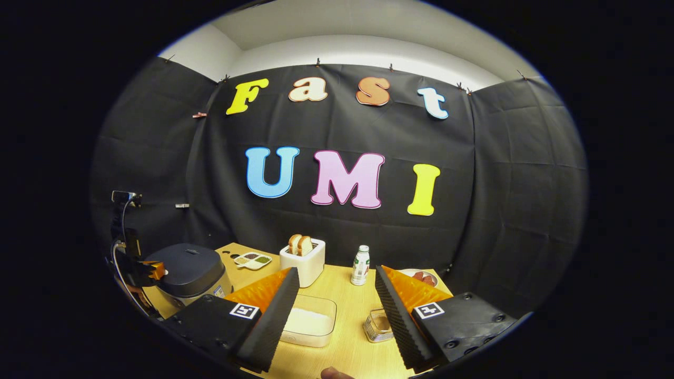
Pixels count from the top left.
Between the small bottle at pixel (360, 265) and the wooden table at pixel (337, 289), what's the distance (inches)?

approximately 6.0 inches

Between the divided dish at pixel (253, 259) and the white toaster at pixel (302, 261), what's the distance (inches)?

approximately 13.0 inches

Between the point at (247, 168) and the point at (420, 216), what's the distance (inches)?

approximately 40.3 inches

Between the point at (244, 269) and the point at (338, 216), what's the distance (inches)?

approximately 21.9 inches

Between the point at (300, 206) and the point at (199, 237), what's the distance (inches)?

approximately 31.7 inches

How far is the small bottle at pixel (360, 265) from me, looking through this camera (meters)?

approximately 0.593 meters

